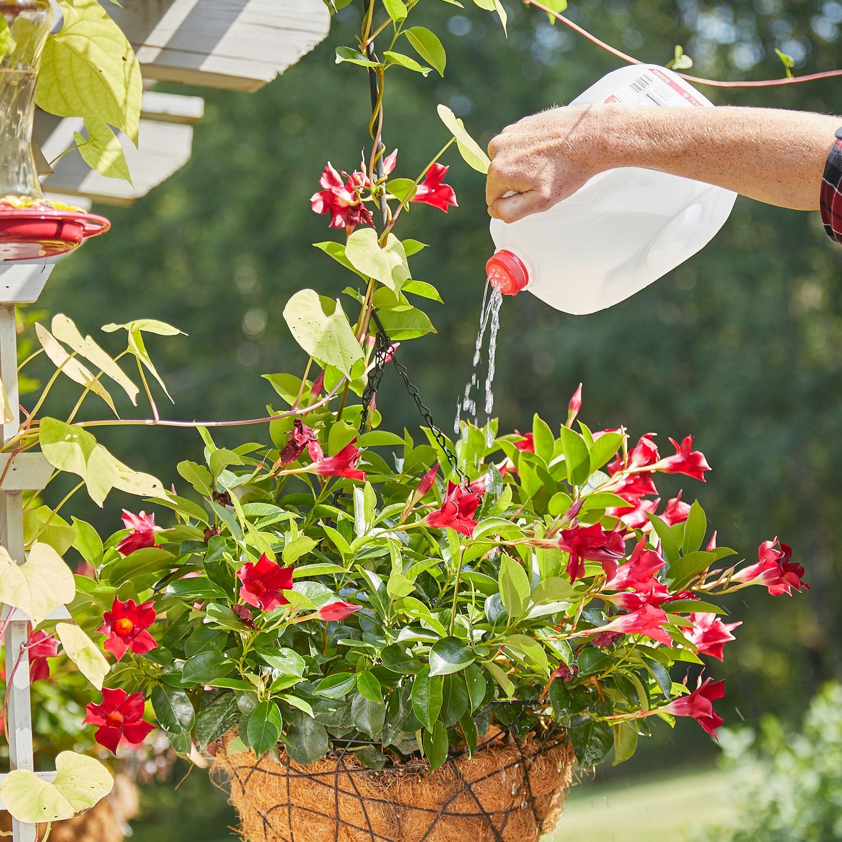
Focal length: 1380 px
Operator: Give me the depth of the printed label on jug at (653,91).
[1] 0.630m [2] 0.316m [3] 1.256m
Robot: 3
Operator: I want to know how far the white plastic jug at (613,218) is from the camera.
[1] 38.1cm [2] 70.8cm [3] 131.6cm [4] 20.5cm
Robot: 3
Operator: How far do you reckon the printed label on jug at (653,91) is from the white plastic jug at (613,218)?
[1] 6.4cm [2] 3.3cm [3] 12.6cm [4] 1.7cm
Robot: 3
